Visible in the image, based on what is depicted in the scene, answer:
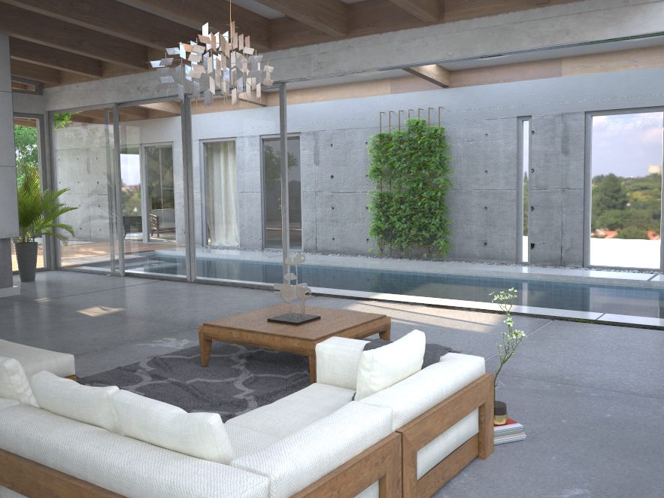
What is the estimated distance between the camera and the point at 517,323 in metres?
6.61

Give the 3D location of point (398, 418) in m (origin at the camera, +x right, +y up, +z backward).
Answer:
(0.27, -0.68, -2.69)

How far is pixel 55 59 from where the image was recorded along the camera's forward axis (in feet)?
32.0

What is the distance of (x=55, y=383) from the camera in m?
2.64

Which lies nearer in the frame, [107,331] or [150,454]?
[150,454]

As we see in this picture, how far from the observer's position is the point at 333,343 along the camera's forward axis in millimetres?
3766

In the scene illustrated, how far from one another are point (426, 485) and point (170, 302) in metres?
5.82

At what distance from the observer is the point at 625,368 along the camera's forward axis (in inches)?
196

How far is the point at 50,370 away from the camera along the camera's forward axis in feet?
14.4

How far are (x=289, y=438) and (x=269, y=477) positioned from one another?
0.84 feet

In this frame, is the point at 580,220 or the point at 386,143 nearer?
the point at 580,220

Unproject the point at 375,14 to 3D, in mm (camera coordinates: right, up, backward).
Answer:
(498, 2675, -7573)

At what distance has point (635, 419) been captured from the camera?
3.92 metres

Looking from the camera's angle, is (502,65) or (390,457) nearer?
(390,457)

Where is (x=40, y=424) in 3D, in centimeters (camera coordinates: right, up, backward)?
(-108, -65, -249)

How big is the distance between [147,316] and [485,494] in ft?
16.7

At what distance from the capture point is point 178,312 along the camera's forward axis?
7.51 meters

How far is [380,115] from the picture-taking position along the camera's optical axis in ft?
40.6

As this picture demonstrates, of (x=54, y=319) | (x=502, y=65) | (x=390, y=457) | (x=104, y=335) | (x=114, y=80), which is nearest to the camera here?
(x=390, y=457)

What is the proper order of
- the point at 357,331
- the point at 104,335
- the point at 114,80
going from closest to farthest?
1. the point at 357,331
2. the point at 104,335
3. the point at 114,80

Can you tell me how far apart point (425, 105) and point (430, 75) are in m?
0.90

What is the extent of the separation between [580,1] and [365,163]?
6.78m

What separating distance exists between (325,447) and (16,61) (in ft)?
33.3
